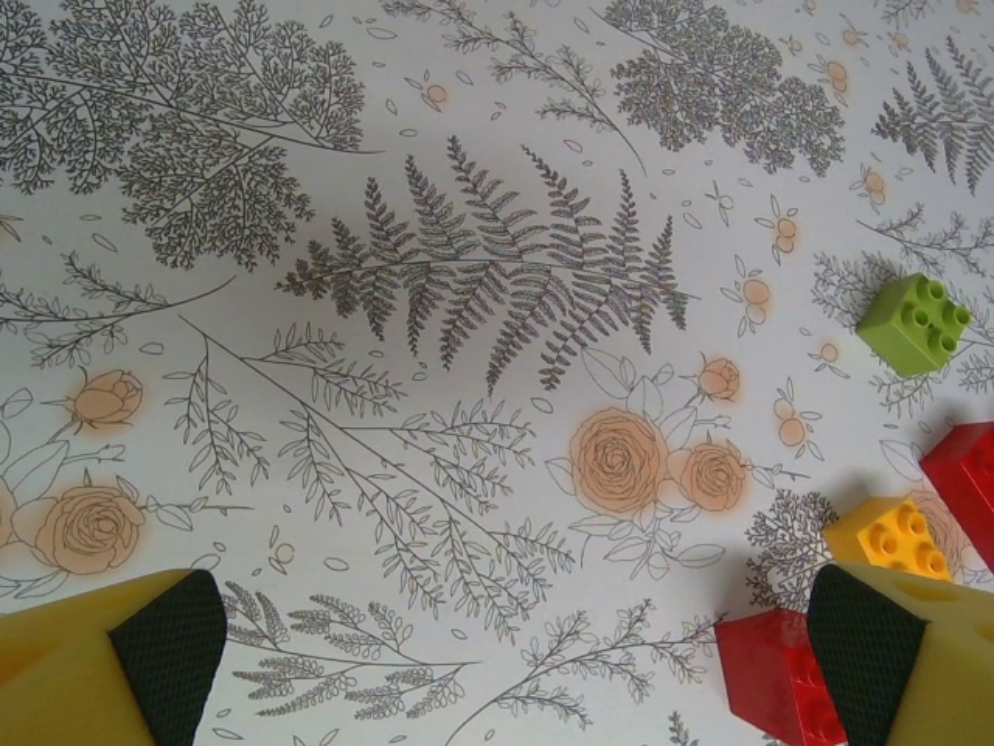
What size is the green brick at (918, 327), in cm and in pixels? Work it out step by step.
Actual size ≈ 4.0 cm
Endpoints: (881, 290), (949, 358)
Size in pixels = √((949 − 881)² + (358 − 290)²) = 96 px
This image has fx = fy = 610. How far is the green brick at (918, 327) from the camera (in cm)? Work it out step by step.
Depth = focal length × actual size ÷ size in pixels = 610 × 4.0 ÷ 96 = 25.4 cm
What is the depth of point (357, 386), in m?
0.210
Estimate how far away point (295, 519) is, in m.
0.197
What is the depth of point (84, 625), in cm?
7.2
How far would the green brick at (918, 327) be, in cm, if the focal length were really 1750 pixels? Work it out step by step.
Depth = focal length × actual size ÷ size in pixels = 1750 × 4.0 ÷ 96 = 72.9 cm
